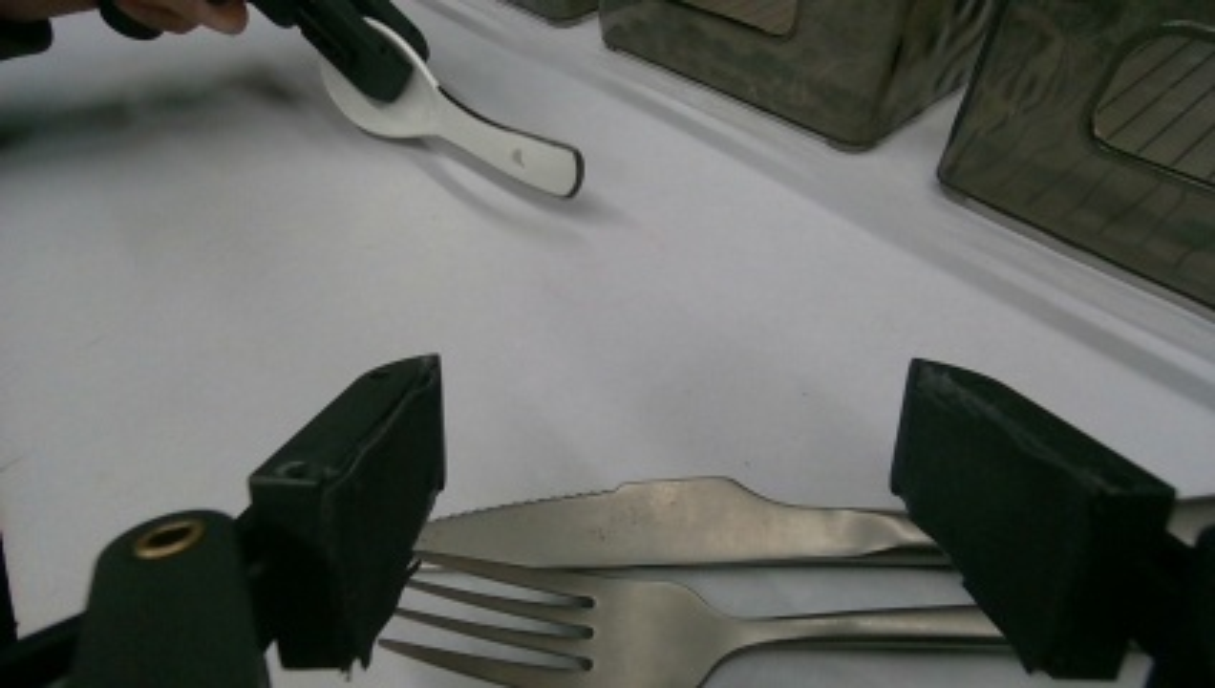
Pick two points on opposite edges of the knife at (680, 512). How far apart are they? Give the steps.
True size ≈ 1.9 cm
Endpoints: (680, 480), (682, 563)
Size in the image = √((682 − 680)² + (563 − 480)²) = 83 px
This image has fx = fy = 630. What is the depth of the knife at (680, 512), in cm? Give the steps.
Distance = focal length × true size ÷ size in the image = 630 × 1.9 ÷ 83 = 14.4 cm
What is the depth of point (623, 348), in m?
0.173
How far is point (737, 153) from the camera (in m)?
0.231
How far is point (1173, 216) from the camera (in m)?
0.157
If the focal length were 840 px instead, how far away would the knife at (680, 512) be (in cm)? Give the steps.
Distance = focal length × true size ÷ size in the image = 840 × 1.9 ÷ 83 = 19.2 cm
